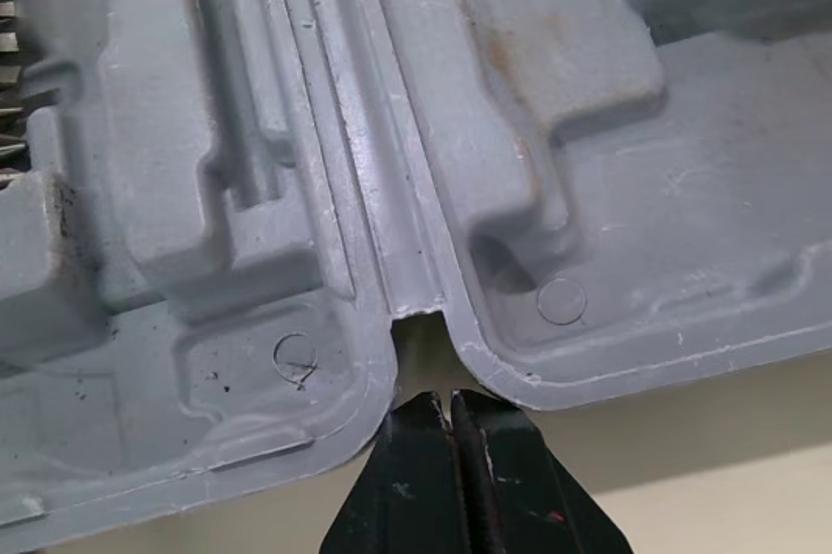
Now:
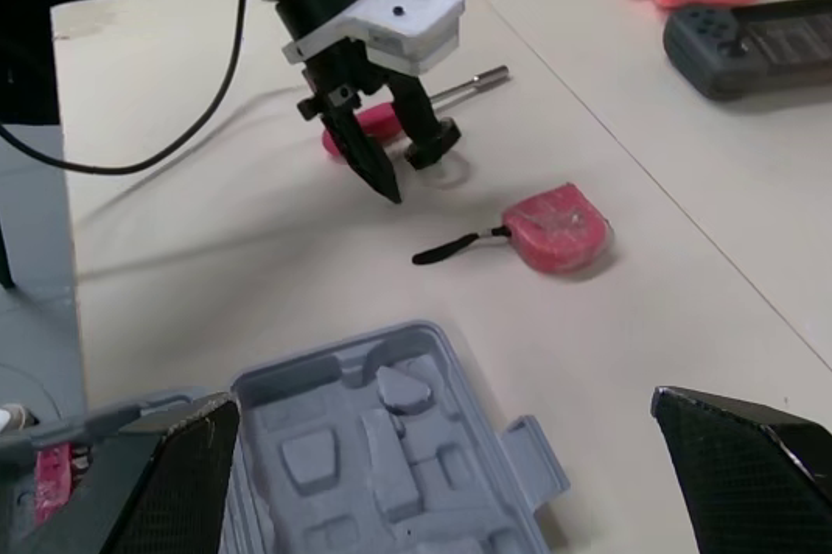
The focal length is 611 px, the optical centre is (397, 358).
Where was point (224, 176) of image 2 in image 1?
out of view
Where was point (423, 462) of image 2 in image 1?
out of view
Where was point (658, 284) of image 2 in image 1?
out of view
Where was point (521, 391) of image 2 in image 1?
out of view
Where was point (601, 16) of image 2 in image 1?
out of view
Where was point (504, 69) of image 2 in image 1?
out of view
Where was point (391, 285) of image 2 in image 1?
out of view
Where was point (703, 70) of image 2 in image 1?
out of view
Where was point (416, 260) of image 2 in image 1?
out of view
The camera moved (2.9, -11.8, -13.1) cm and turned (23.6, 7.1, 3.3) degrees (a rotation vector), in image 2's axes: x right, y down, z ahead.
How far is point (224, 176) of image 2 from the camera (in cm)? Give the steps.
In image 1: out of view, so can't triangulate
Depth by eye ≈ 43.5 cm
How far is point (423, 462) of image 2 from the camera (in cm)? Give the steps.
In image 1: out of view, so can't triangulate
Depth by eye ≈ 29.6 cm
